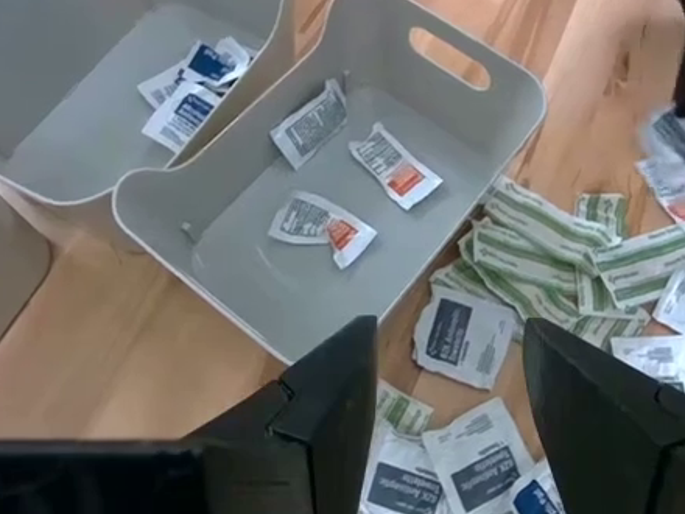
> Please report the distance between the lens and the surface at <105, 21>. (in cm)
36.2 cm
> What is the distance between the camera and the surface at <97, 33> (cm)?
36.1 cm
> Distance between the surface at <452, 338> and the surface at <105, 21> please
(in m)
0.314 m
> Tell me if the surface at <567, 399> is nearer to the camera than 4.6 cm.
no
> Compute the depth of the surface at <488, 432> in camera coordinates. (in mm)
266 mm
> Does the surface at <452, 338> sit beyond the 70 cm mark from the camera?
no
